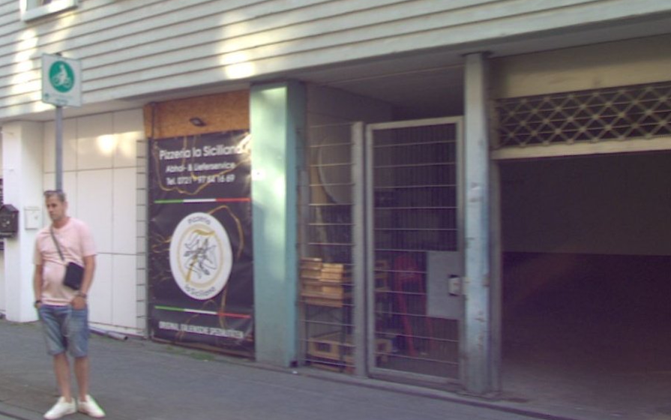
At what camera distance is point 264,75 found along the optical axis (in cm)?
790

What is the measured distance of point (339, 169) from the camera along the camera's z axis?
8457 mm

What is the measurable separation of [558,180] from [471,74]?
929 centimetres

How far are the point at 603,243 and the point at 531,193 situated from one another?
1756 mm

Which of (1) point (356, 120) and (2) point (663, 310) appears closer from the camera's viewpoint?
(1) point (356, 120)

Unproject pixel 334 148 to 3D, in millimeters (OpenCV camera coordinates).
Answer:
(-28, -669, 8457)

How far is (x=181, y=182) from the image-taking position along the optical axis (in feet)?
28.9

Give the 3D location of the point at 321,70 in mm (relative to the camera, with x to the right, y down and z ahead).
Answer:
(-161, -1401, 7778)

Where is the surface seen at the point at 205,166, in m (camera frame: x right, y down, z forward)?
(-1.54, -0.50, 8.69)

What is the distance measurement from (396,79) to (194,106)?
2.41 meters

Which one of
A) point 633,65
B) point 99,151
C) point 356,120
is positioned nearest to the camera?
point 633,65

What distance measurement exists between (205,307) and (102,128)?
3.10m

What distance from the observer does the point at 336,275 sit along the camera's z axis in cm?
783

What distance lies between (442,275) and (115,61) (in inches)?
185

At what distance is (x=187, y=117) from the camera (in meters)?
9.06

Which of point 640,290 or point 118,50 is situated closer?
point 118,50

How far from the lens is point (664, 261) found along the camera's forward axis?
16257 mm

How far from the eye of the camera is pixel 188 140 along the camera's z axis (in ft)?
28.7

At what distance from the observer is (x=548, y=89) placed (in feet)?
23.0

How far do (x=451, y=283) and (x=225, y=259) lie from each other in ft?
8.64

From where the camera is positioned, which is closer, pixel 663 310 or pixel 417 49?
pixel 417 49

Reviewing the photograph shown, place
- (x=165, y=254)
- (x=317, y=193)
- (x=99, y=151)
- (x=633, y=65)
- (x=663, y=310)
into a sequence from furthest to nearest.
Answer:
(x=663, y=310) > (x=99, y=151) > (x=165, y=254) > (x=317, y=193) > (x=633, y=65)

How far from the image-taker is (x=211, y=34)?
8.15 meters
